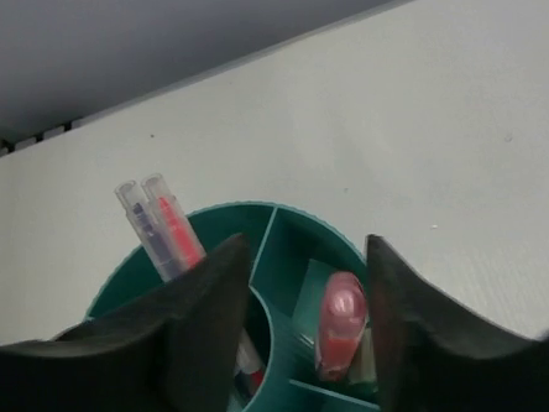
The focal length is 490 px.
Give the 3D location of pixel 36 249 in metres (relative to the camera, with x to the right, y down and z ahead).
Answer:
(-0.181, 0.033, 0.392)

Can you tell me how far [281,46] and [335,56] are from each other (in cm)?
6.2

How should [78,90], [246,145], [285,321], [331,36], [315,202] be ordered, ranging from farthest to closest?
[78,90] → [331,36] → [246,145] → [315,202] → [285,321]

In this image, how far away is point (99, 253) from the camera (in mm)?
372

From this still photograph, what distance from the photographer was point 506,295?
0.880 ft

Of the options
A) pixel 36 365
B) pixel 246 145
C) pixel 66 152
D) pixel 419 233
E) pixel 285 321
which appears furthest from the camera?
pixel 66 152

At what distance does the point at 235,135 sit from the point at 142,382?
0.33 meters

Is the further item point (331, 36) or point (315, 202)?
point (331, 36)

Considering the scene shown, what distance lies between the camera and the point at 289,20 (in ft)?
1.44

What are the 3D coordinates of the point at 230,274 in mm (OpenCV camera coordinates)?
(-10, 15, 114)

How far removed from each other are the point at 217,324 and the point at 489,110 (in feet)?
0.94

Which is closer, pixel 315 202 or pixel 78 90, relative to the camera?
pixel 315 202

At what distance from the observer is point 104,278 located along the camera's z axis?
360 mm

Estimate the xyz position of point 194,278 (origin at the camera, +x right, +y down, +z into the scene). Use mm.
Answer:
(-17, 16, 107)

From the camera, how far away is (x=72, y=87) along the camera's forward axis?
0.46 m

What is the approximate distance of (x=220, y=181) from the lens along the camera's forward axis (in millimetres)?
365

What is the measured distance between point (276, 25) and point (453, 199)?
240 millimetres

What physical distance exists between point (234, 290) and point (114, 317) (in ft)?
0.12

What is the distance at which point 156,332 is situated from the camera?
77mm

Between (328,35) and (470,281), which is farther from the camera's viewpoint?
(328,35)

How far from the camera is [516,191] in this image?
0.29 m

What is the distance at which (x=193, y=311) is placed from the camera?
8.9 centimetres

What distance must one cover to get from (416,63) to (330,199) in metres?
0.13
